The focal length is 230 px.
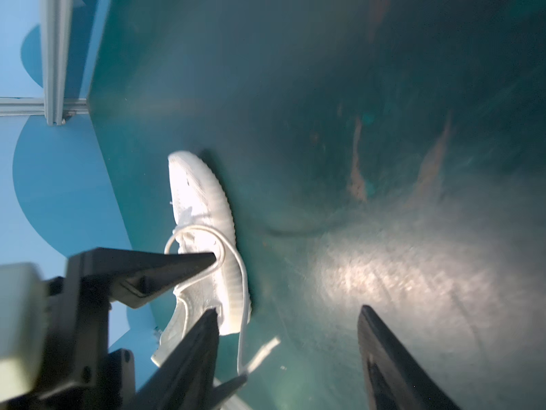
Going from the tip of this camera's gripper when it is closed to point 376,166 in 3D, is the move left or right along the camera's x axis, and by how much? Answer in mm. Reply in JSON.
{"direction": "right", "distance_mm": 69}

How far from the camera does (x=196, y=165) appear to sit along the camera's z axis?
29.6 cm

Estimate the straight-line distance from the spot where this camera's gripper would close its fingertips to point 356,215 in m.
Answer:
0.11

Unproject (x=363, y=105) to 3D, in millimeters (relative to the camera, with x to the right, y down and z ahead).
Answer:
(62, -64, 150)

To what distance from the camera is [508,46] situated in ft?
0.32

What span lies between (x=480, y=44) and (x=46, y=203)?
929mm

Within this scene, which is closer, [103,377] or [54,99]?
[103,377]

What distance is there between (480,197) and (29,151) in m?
0.96

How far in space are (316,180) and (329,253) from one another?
62 mm

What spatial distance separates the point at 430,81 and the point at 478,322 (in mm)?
139

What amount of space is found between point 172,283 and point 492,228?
0.22 metres

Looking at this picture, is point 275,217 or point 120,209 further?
point 120,209

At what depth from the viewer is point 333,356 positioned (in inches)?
9.44

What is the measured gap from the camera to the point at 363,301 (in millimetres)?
195

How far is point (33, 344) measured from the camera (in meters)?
0.12

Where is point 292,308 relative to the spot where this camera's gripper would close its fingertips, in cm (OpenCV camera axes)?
(1.9, 6.3, 16.8)

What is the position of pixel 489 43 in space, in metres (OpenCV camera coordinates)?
(0.105, -0.073, 0.101)

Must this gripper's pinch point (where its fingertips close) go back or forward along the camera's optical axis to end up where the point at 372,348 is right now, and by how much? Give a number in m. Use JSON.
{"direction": "back", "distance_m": 0.026}

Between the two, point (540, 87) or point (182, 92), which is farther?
point (182, 92)

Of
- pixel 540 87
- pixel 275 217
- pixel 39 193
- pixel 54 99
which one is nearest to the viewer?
pixel 540 87

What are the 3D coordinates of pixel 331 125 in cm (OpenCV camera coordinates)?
(4.5, -5.7, 17.1)

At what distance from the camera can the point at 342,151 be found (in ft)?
0.56

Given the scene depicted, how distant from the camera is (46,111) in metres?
0.63

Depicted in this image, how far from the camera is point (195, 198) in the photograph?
29.5cm

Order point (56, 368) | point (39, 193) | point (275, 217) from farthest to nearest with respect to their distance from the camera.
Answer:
point (39, 193)
point (275, 217)
point (56, 368)

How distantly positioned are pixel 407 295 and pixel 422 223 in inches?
2.12

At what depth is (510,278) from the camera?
0.12 metres
